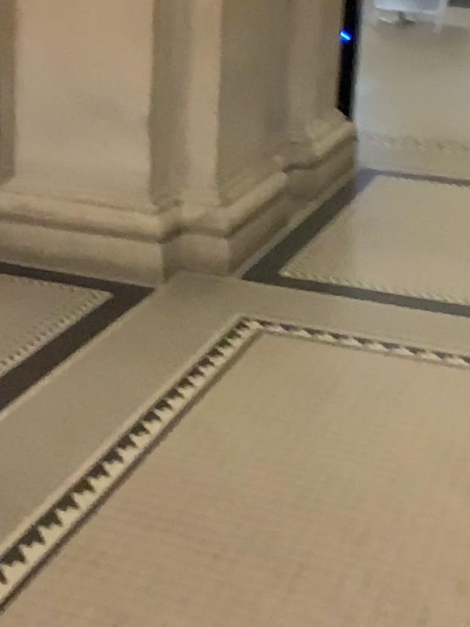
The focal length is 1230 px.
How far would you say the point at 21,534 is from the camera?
2.66 m

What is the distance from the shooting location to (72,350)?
3664mm

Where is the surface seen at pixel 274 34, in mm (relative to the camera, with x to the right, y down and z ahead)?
(148, -1045, 4542)

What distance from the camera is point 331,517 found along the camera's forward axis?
9.27 feet

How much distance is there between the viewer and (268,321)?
393 cm

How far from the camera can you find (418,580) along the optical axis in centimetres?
261

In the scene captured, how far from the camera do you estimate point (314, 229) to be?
15.7ft

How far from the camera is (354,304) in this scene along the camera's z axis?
4109mm

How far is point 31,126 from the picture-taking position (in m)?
4.24

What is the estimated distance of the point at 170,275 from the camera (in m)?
4.24
